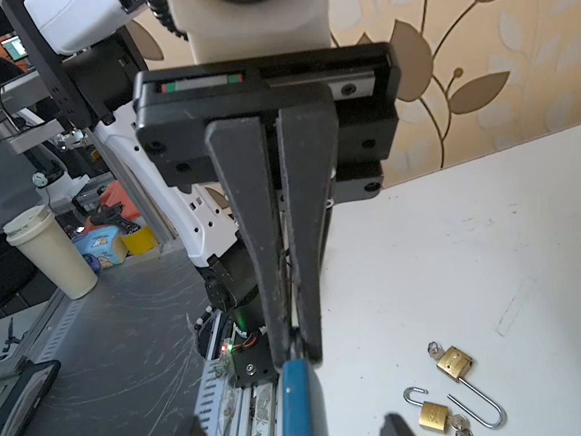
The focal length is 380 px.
Operator: Are the camera and the spot at (x=62, y=337) separated by more than 100cm?
(1) Yes
(2) No
Robot: (2)
Operator: How much farther than the spot at (x=186, y=373) is the spot at (x=458, y=182) from the camera?
(1) 11.0cm
(2) 6.7cm
Robot: (1)
Operator: Which object lies further away from the lens, the spot at (x=544, y=346) or the spot at (x=570, y=155)?
(1) the spot at (x=570, y=155)
(2) the spot at (x=544, y=346)
Robot: (1)
Operator: 70cm — is the spot at (x=409, y=406) closer than that to the camera?
(1) Yes
(2) No
Robot: (1)
Operator: Where along the depth axis is the spot at (x=273, y=13), counting from the camera?
(1) 4.3cm
(2) 8.9cm
(3) 2.1cm
(4) 1.0cm
Robot: (2)
Operator: Estimate how far the spot at (x=409, y=406) lies from the spot at (x=544, y=346) in the physical scene.
(1) 15.6cm
(2) 7.2cm
Robot: (1)
Operator: Checking: how far is the spot at (x=273, y=13) from the spot at (x=570, y=155)?
(1) 69.9cm
(2) 135.9cm
Robot: (1)
